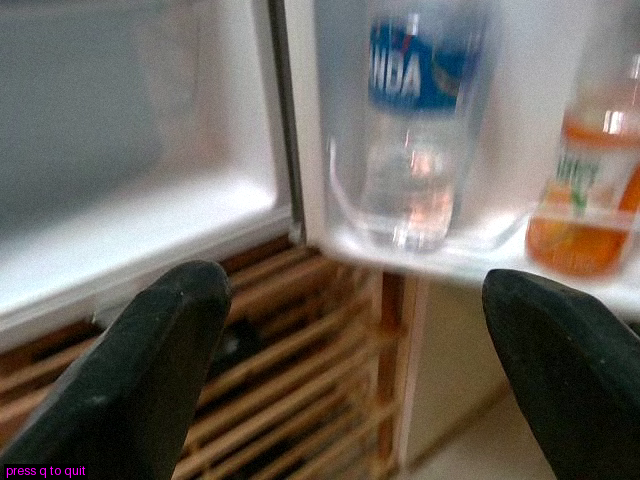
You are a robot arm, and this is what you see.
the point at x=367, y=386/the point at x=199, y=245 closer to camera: point at x=199, y=245
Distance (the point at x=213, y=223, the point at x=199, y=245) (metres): 0.03
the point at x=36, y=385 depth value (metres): 0.33
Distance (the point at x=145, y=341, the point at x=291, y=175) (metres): 0.36
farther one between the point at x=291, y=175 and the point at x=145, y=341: point at x=291, y=175
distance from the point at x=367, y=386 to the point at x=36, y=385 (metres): 0.52
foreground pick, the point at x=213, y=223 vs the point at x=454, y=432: point at x=213, y=223
